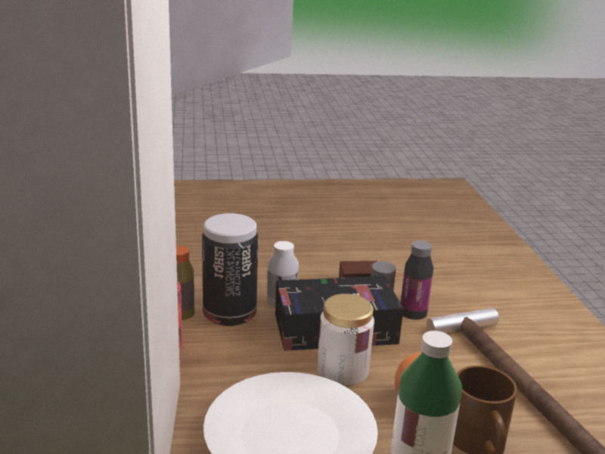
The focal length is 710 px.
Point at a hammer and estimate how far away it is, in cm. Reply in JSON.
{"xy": [517, 373], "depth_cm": 95.2}
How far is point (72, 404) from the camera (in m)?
0.640
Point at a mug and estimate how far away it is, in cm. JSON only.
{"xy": [482, 414], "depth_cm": 81.5}
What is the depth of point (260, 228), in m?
1.383
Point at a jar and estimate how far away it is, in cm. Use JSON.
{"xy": [230, 268], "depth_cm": 101.8}
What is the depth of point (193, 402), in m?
0.904
